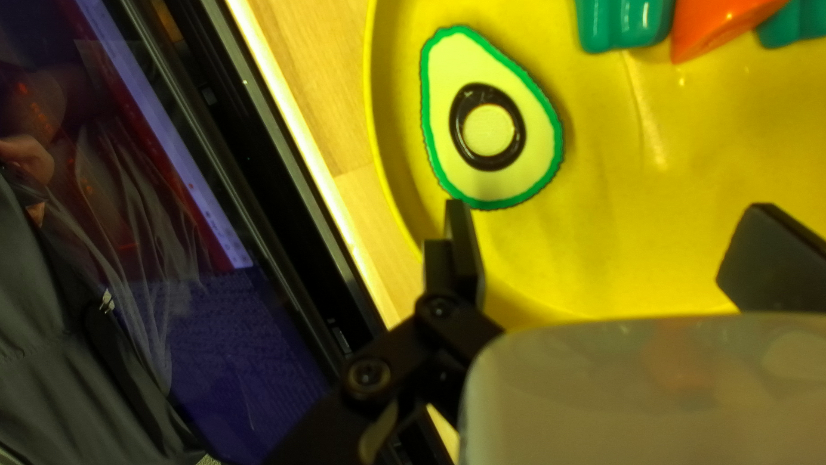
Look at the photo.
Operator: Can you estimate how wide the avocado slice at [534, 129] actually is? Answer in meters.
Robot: 0.046 m
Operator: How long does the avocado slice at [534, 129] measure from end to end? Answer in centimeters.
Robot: 6.5 cm
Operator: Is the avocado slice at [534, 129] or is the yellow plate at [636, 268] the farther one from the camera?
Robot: the yellow plate
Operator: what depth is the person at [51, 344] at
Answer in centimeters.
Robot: 47.5 cm
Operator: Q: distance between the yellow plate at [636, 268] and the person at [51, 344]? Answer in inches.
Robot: 21.9 in
